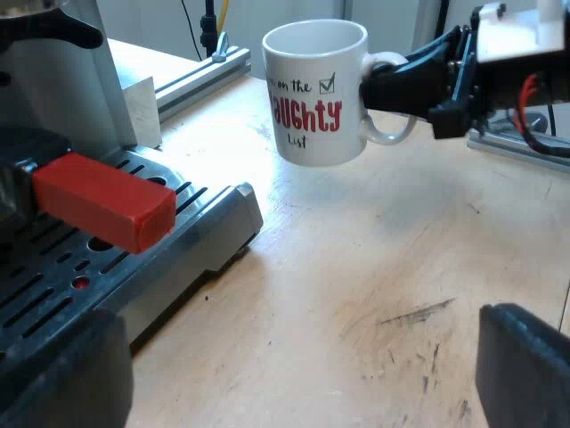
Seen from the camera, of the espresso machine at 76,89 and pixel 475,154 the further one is pixel 475,154.
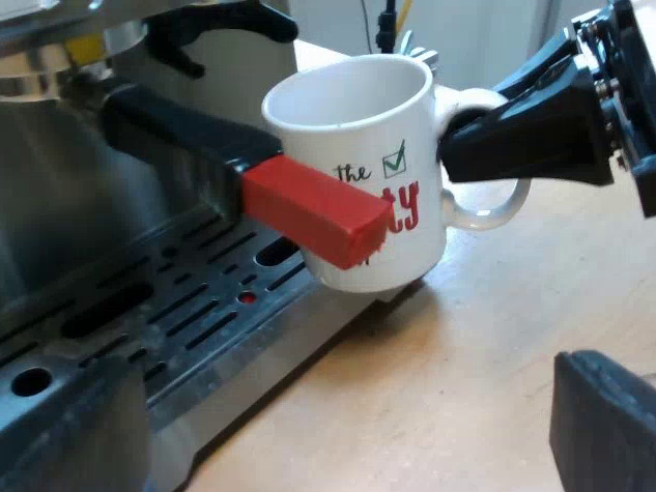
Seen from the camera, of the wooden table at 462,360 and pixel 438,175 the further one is the wooden table at 462,360.
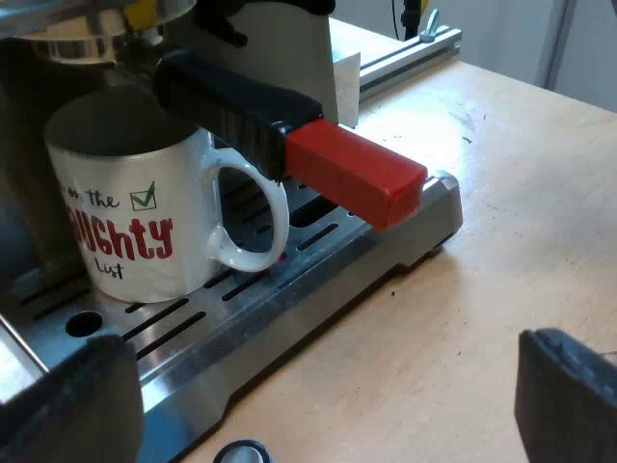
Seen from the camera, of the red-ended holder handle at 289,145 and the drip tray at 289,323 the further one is the drip tray.
